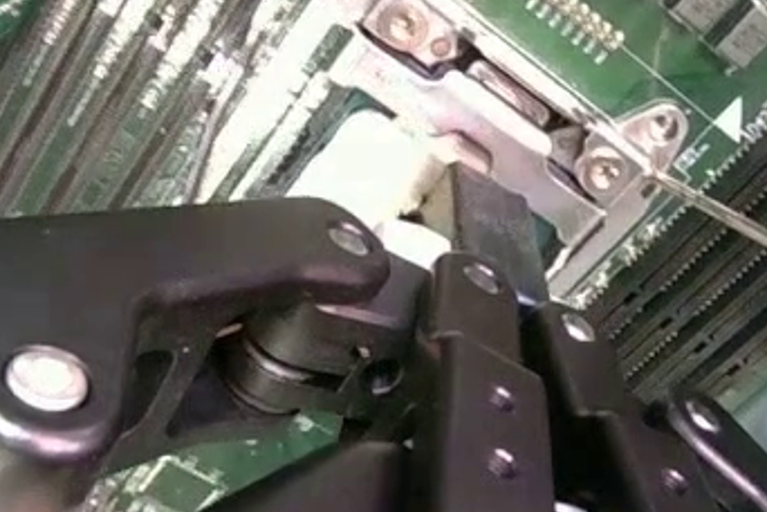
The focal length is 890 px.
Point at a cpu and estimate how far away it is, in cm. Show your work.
Pixel: (357, 167)
Edges: (326, 145), (411, 209)
Size in pixels = sqrt((411 - 326)**2 + (209 - 145)**2) = 106 px
Physical size ~ 2.0 cm
Depth = focal length * physical size / size in pixels = 890 * 2.0 / 106 = 16.8 cm
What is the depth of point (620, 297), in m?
0.185
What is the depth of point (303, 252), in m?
0.106
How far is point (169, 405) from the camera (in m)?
0.099
